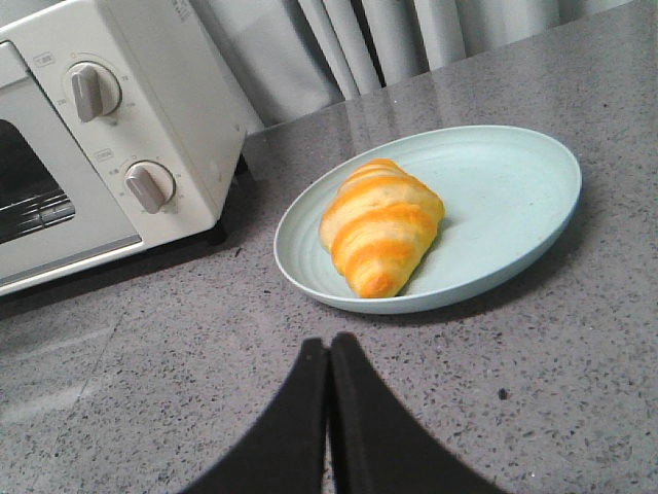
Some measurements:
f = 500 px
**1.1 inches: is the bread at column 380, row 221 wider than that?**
Yes

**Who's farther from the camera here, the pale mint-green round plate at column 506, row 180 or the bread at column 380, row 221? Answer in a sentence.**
Between the pale mint-green round plate at column 506, row 180 and the bread at column 380, row 221, the more distant from the lens is the pale mint-green round plate.

